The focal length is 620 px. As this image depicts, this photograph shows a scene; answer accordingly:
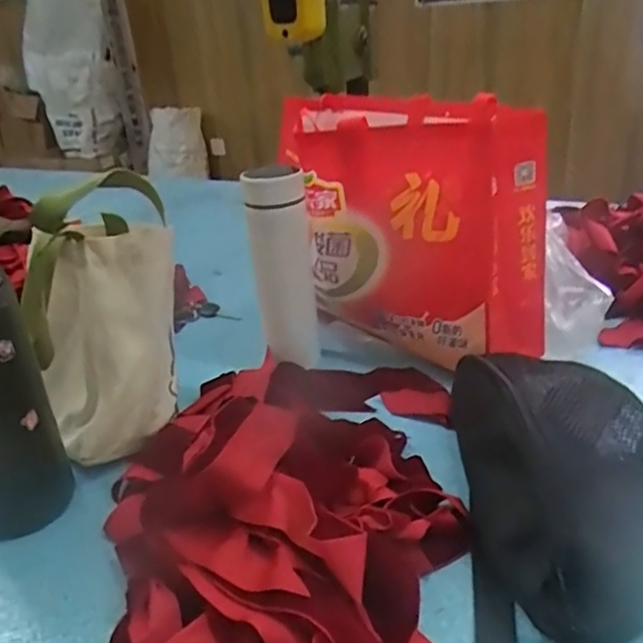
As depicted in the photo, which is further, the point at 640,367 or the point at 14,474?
the point at 640,367

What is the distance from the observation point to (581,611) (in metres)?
0.38

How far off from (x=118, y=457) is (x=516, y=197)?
17.12 inches

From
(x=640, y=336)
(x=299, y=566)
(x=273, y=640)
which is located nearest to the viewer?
(x=273, y=640)

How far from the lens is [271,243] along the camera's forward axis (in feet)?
2.12

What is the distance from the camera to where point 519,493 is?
41.4 cm

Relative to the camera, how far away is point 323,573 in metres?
0.39

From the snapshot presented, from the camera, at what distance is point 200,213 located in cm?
115.4

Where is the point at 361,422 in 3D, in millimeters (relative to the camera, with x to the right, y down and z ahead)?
(37, 95, 585)

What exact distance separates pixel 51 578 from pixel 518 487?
342 mm

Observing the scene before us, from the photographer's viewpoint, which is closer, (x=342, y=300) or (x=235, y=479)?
(x=235, y=479)

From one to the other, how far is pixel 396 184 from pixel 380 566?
1.140 ft

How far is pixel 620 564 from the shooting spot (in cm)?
39.1

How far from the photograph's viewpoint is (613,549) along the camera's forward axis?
15.55 inches

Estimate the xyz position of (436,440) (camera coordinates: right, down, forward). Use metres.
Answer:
(0.104, 0.107, 0.563)

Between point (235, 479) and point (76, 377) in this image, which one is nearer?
point (235, 479)

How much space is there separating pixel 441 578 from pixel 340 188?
36.4 centimetres

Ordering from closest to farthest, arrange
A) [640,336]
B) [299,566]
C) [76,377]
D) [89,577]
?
[299,566] → [89,577] → [76,377] → [640,336]

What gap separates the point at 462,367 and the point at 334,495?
0.597 ft

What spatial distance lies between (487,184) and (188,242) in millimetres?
703

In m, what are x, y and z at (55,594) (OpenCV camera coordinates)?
(-0.190, 0.195, 0.447)

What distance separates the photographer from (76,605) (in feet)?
1.43

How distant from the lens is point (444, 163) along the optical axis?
0.56 meters
